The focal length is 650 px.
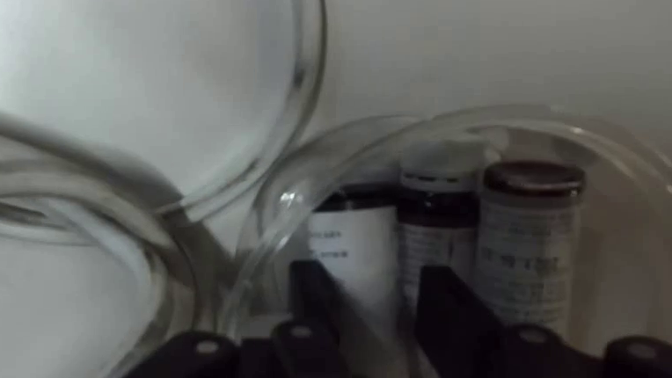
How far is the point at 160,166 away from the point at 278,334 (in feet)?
0.282

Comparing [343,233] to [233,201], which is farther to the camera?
[233,201]

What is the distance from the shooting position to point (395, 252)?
17.6 cm

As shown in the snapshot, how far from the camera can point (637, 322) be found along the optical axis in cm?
24.8

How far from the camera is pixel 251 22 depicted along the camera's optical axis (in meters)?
0.188

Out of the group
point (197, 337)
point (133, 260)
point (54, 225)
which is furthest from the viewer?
point (54, 225)

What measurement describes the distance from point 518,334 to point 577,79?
0.117m

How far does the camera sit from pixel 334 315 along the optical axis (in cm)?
15.8

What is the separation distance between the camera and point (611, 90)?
0.736 feet

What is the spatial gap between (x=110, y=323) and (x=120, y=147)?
0.188 ft

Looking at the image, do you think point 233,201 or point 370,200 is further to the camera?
point 233,201

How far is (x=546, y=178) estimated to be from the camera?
0.172m

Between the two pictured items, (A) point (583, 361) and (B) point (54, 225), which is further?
(B) point (54, 225)

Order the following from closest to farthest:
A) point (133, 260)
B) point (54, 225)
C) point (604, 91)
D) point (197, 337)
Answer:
point (197, 337)
point (133, 260)
point (54, 225)
point (604, 91)

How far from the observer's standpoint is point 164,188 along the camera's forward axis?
7.59 inches

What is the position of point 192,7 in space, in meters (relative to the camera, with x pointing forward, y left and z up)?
(0.184, 0.041, 0.052)

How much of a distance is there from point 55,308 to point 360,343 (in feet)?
0.316

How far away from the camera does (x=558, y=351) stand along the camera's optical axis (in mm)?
127

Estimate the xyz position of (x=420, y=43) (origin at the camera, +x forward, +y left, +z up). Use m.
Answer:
(0.203, -0.025, 0.044)

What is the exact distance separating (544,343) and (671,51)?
14.0cm

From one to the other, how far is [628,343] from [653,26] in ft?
0.435

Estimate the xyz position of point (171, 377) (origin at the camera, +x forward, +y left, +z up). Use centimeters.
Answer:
(10.5, 2.8, -3.2)

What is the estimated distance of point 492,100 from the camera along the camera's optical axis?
21.4cm
